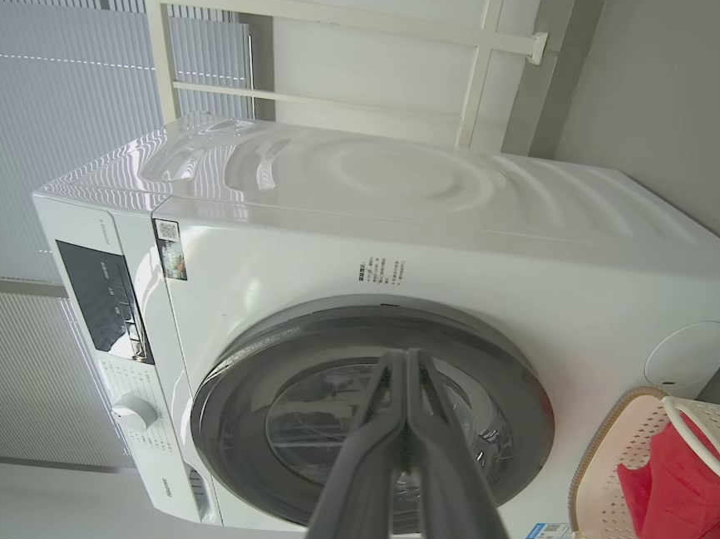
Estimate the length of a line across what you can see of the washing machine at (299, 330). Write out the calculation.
Actual size ≈ 77.0 cm
Edges: (71, 302), (707, 381)
Size in the image = sqrt((707 - 71)^2 + (381 - 302)^2) = 641 px
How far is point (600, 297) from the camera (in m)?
0.43
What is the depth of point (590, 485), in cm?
59.2
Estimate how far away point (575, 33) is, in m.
0.96
